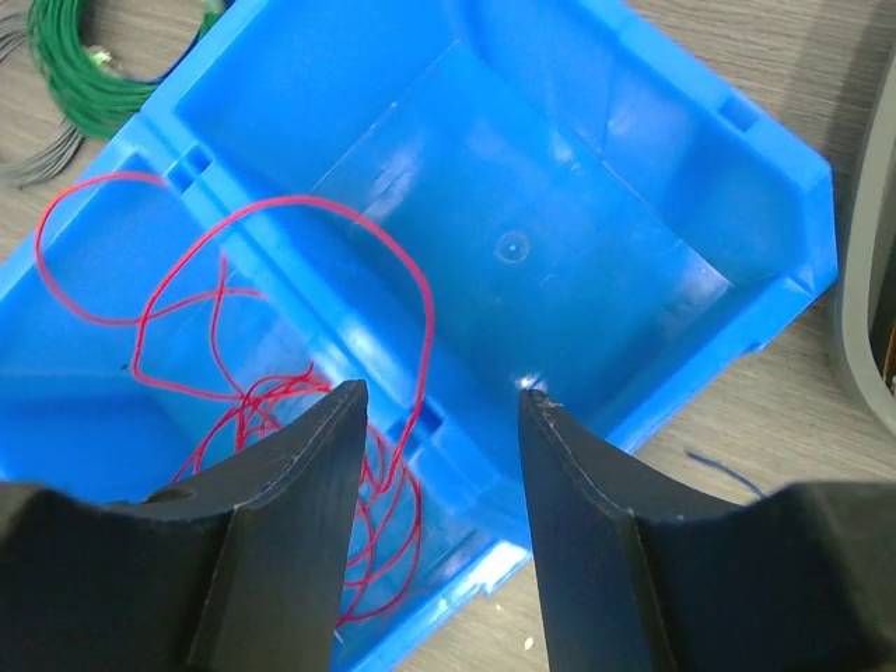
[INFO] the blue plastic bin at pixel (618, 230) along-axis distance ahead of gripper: 14.0 cm
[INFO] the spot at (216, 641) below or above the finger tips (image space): Below
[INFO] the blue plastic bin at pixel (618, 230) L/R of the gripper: Right
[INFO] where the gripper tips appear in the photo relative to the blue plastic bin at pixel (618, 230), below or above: Below
